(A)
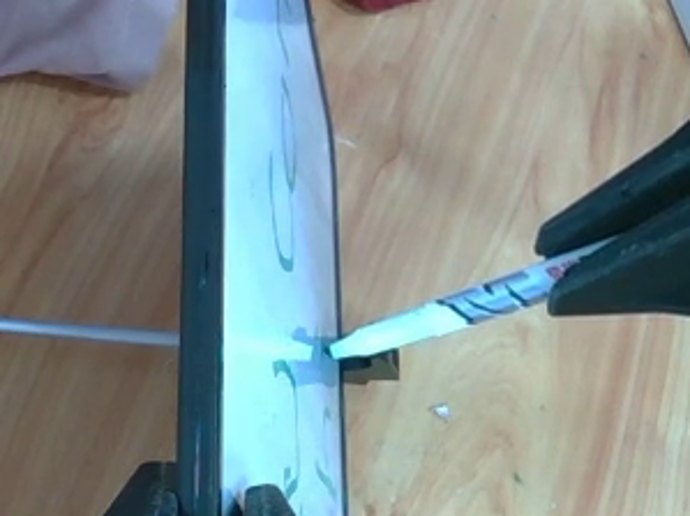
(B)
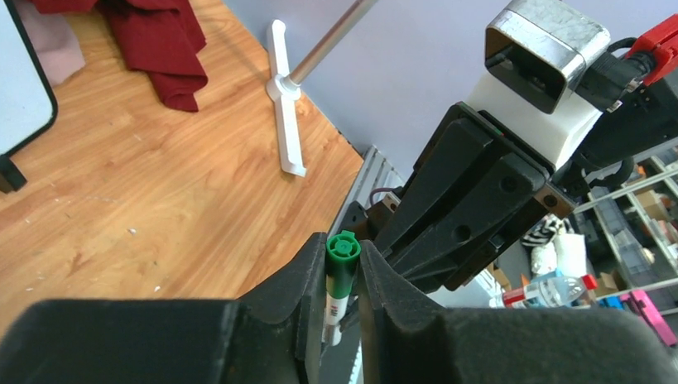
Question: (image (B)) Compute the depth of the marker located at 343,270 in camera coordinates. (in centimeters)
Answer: The distance from the camera to the marker located at 343,270 is 12.7 centimeters.

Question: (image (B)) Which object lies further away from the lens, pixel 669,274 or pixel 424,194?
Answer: Comparing pixel 424,194 and pixel 669,274, the more distant object is pixel 669,274.

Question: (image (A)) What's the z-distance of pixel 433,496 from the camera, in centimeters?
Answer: The photo places pixel 433,496 at a depth of 37.0 centimeters.

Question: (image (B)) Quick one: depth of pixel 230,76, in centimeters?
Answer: Looking through the camera, pixel 230,76 is about 57.9 centimeters away.

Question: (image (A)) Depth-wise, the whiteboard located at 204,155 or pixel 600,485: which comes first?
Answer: Of the two, the whiteboard located at 204,155 and pixel 600,485, the one nearest the camera is the whiteboard located at 204,155.

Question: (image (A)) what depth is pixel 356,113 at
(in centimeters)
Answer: The distance from the camera to pixel 356,113 is 42.9 centimeters.

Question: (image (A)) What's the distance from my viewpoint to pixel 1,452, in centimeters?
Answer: The camera sees pixel 1,452 at a depth of 30.9 centimeters.

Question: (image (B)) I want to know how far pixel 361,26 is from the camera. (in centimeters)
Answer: The depth at pixel 361,26 is 68.8 centimeters.

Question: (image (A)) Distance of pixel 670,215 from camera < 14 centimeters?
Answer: No.

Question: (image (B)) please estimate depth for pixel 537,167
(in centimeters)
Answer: The camera's distance to pixel 537,167 comes out to 16.6 centimeters.

